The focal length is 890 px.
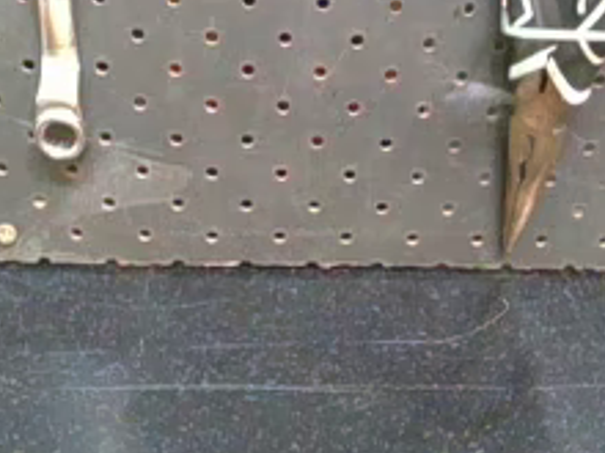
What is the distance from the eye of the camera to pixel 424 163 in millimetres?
337

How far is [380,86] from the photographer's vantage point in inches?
12.74

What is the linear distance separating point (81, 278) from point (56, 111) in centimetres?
7.1

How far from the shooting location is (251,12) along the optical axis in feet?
1.02

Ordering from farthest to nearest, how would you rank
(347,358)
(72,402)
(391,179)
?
(391,179), (347,358), (72,402)

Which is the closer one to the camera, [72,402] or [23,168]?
[72,402]

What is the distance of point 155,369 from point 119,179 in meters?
0.07

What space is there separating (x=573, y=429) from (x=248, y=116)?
15.6cm

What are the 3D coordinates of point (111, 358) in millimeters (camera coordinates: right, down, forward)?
(-66, 45, 311)

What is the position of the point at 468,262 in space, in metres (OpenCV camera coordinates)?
(0.067, 0.014, 0.356)

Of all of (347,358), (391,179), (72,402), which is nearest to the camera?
(72,402)

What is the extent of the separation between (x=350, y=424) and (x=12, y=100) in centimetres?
16.5

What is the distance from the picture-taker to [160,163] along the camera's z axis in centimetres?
33.3

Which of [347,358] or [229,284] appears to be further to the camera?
[229,284]

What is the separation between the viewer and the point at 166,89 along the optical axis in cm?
32.1

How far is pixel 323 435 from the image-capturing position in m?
0.29

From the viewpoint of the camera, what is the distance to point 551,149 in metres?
0.33

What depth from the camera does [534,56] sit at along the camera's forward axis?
290 mm

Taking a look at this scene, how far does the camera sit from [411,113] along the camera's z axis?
328 millimetres

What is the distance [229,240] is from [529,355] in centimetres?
12.0

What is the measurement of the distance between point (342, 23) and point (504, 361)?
13.3 cm

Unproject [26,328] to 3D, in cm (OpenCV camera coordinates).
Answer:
(-9.8, 3.6, 32.0)
